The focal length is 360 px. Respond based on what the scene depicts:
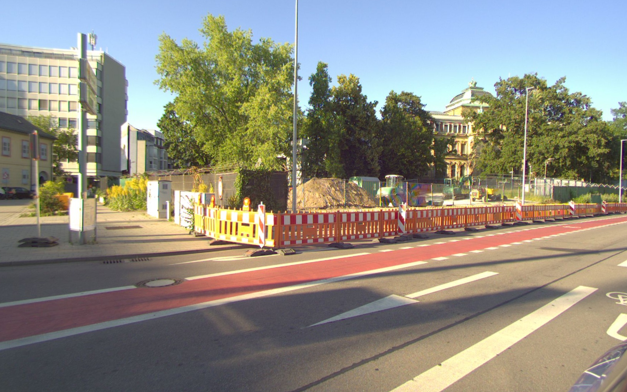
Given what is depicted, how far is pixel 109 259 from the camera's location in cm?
855

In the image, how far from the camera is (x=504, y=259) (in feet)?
28.0

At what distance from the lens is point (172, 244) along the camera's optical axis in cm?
1030

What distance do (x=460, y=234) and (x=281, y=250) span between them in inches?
330

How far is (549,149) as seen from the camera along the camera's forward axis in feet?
193

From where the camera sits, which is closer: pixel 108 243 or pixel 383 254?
pixel 383 254

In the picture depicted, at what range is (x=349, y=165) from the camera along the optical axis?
2029 inches

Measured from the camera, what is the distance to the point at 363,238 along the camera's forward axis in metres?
12.7

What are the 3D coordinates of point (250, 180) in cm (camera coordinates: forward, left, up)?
(1575, 281, 66)

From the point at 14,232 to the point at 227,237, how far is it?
7296mm

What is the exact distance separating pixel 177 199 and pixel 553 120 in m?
66.8

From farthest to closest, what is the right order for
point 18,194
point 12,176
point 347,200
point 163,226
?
point 12,176 → point 18,194 → point 347,200 → point 163,226

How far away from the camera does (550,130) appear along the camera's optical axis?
61222mm

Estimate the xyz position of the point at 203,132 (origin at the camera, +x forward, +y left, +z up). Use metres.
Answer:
(42.24, 13.07, 7.31)

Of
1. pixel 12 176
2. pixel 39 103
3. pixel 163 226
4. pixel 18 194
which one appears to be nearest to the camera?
pixel 163 226

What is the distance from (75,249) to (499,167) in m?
77.4

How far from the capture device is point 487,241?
12.2 m

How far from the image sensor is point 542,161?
58548 mm

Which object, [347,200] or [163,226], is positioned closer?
[163,226]

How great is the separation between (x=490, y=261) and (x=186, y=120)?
48.2m

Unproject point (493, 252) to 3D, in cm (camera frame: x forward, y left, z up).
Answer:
(973, -489, -147)

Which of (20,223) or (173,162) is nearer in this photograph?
(20,223)

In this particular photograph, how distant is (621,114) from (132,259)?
100563 millimetres
